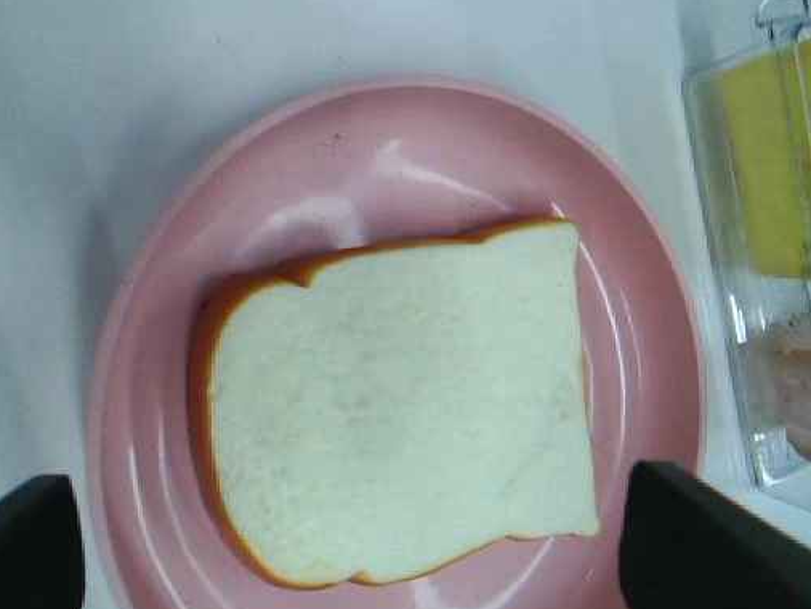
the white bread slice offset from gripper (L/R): Right by 13 mm
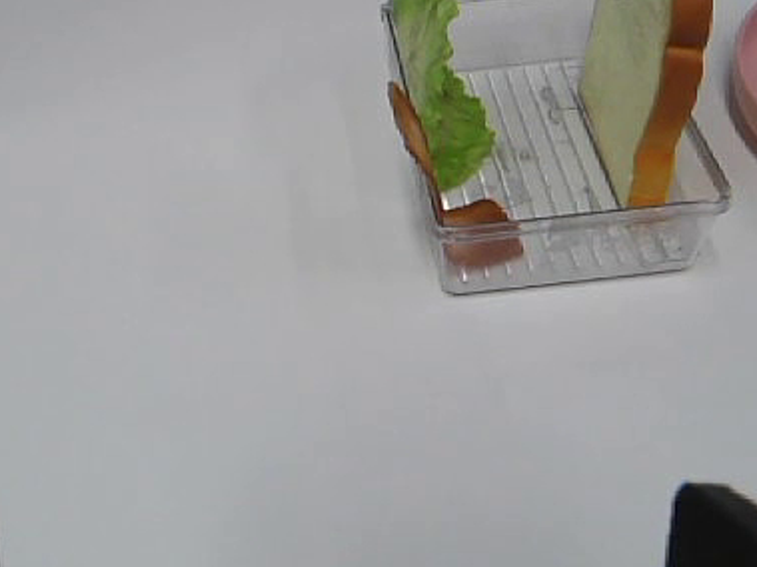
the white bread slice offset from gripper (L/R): Right by 149 mm
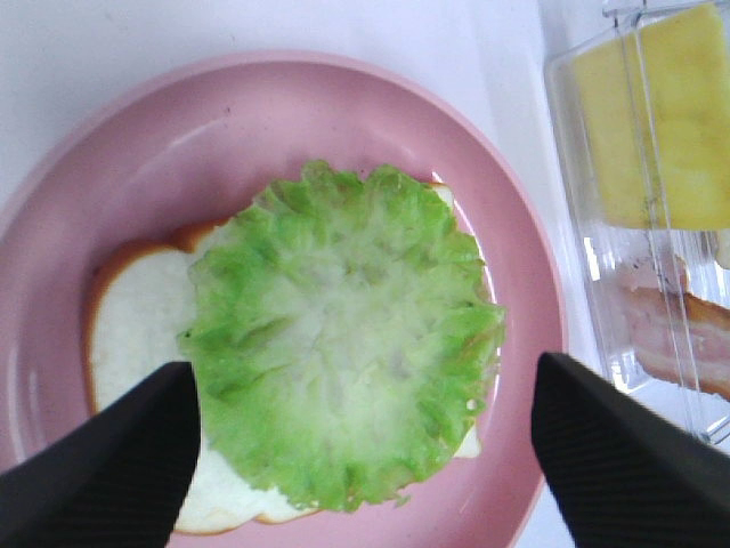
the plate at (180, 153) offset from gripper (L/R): Left by 57 mm
